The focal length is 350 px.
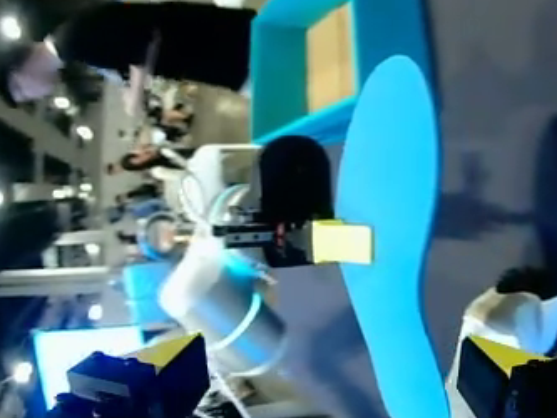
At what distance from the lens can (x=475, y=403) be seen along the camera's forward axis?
8.7 cm

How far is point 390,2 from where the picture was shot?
41.7 centimetres

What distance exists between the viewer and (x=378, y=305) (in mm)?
201

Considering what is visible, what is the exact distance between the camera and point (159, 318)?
122.32 inches

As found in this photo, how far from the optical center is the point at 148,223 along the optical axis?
3107mm

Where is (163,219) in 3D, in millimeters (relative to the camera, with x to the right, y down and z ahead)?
(-1080, 98, 3164)

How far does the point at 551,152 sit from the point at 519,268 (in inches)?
5.57

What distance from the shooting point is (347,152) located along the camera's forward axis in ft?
0.756

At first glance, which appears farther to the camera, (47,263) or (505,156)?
(47,263)

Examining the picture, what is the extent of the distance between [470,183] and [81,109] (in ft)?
22.985

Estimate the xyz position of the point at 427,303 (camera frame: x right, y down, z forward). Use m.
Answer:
(0.220, 0.144, 0.482)

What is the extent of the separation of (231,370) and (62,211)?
652.3 centimetres

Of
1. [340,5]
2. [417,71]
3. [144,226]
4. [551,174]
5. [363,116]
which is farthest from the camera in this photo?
[144,226]

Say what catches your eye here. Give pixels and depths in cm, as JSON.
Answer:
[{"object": "insole", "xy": [388, 221], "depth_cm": 18.6}, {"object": "shoe", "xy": [512, 310], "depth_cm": 26.5}]

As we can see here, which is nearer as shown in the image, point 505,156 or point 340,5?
point 505,156

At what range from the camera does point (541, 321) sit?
272 millimetres

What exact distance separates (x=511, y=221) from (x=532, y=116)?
12.9 centimetres

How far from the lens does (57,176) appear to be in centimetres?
562.3
